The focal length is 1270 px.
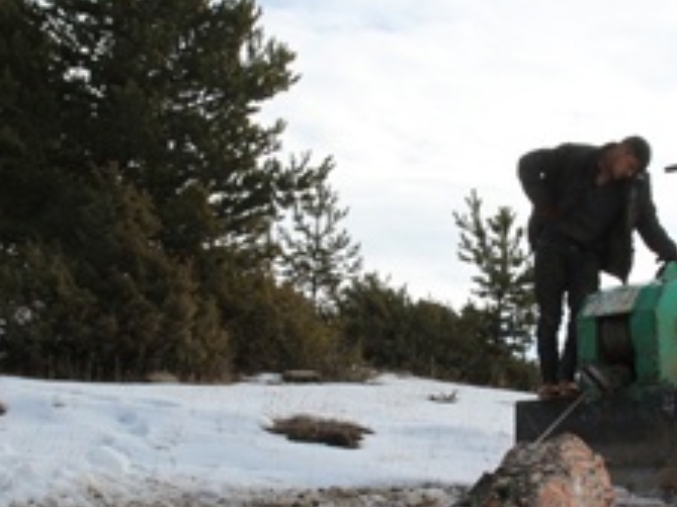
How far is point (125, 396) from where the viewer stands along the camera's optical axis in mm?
10777

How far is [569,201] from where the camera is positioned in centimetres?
813

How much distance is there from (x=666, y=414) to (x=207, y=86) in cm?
1065

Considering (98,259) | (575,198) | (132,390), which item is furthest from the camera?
(98,259)

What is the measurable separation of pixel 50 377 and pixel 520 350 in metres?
10.2

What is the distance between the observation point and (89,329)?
13.1 meters

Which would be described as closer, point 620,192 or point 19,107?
point 620,192

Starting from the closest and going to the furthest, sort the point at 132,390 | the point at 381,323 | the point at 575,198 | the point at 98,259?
1. the point at 575,198
2. the point at 132,390
3. the point at 98,259
4. the point at 381,323

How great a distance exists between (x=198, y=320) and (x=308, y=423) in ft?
13.8

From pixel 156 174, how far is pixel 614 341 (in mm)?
9670

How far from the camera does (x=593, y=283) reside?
8172 mm

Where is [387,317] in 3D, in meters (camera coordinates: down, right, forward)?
(0.98, 0.75, 19.37)

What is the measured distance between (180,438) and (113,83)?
8585mm

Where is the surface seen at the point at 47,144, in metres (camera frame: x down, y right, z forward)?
(-1.36, -3.66, 16.20)

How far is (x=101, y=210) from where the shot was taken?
1455 centimetres

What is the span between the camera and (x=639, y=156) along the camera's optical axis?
798 centimetres

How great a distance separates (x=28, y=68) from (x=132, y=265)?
12.9ft

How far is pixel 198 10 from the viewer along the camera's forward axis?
54.7 feet

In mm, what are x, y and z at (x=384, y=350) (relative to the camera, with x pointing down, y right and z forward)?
(1458, 685, 18903)

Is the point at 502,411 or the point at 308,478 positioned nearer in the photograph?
the point at 308,478

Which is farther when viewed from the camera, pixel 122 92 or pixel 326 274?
pixel 326 274

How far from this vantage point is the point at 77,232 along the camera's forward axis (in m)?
15.4

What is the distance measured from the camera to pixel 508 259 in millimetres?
21885
